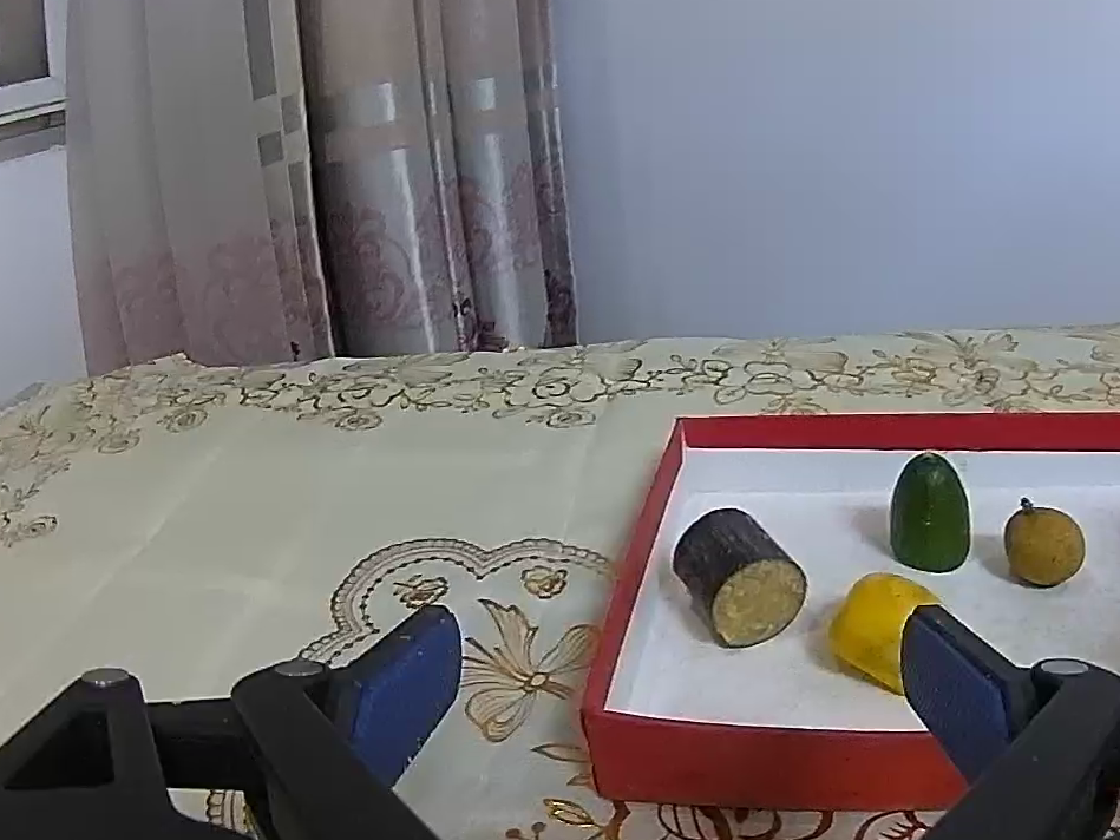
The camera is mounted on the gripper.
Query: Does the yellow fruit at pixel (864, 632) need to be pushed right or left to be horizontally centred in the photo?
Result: left
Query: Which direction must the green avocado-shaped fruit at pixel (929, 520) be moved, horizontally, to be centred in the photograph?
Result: left
